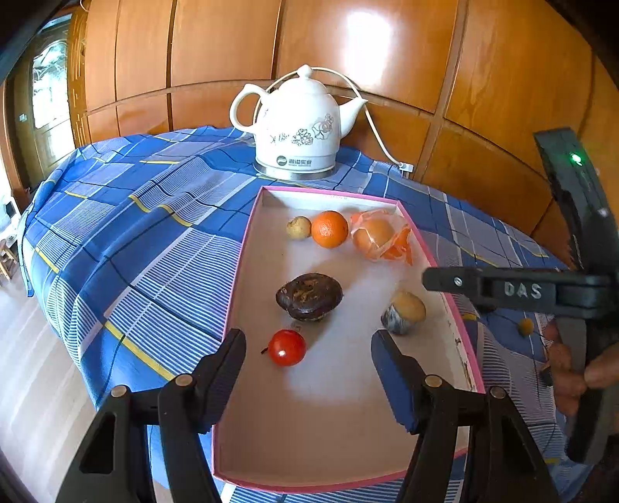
How far is the cherry tomato at (287, 347) from me, looking through this camera?
Options: 7.6 cm | 15.0 cm | 58.5 cm | 29.6 cm
15.0 cm
Say the depth of the pink-rimmed tray at (240, 279).
Options: 63.0 cm | 34.7 cm | 19.1 cm | 10.5 cm
19.1 cm
From this vantage point, how far off is the spot at pixel (337, 430)?
Options: 9.0 cm | 13.3 cm | 6.0 cm | 4.1 cm
13.3 cm
between the small yellow fruit at (299, 227) and the dark fruit at (308, 296) which is further from camera
Options: the small yellow fruit | the dark fruit
the small yellow fruit
Does the spot at pixel (194, 204) lie beyond 14 cm of the camera?
Options: Yes | No
Yes
Distance of the pink-rimmed tray at (240, 279) relative to the spot at pixel (355, 456)?
Options: 7.7 cm | 3.7 cm | 16.2 cm | 1.8 cm
16.2 cm
For this image, determine the depth of the white kettle at (298, 128).
Options: 31.4 cm | 211.1 cm | 111.8 cm | 59.3 cm
31.4 cm
